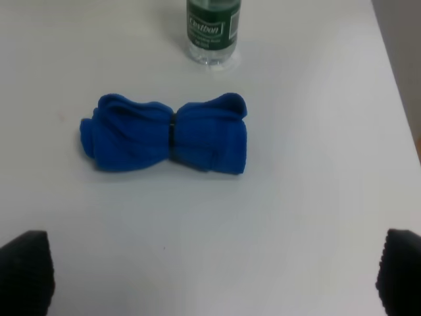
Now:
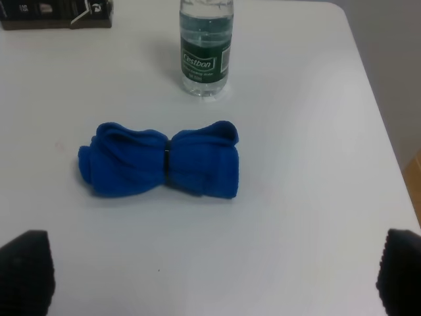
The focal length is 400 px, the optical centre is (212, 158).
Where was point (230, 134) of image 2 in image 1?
[238, 107]
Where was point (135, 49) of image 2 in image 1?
[138, 12]
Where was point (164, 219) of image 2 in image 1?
[168, 195]
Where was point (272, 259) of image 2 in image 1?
[280, 238]
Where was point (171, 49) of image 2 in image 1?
[176, 11]
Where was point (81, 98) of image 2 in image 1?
[82, 65]
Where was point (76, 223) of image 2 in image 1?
[78, 198]
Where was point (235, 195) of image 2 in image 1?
[242, 172]
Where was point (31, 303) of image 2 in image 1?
on the gripper
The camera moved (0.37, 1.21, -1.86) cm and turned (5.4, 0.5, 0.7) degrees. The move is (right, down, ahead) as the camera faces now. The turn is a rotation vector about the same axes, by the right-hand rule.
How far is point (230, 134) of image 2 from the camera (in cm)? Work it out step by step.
In image 1: (238, 107)
Lens distortion: small
With the camera's turn undone = (238, 107) rotated by (-5.4, -0.5, -0.7) degrees = (234, 145)
Parallax in y = 145 - 134 = 11 px
Pixels from centre = 145 - 158 = -13 px
Depth = (focal length * move down - pixels from centre * move ahead) / parallax = (400 * 1.21 - (-13) * (-1.86)) / 11 = (484 - 24.18) / 11 = 459.82 / 11 = 41.8 cm
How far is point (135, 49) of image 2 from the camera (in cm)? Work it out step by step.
In image 1: (138, 12)
Lens distortion: small
With the camera's turn undone = (138, 12) rotated by (-5.4, -0.5, -0.7) degrees = (135, 54)
Parallax in y = 54 - 49 = 5 px, too small to triangulate
Depth: about 56.8 cm
